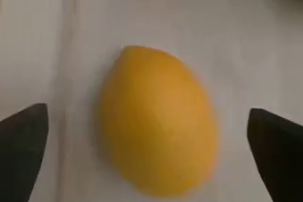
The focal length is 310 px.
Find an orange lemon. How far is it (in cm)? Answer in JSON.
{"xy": [157, 119], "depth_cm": 14.1}
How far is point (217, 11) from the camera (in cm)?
21.4
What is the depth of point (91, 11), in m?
0.201
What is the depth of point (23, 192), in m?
0.086
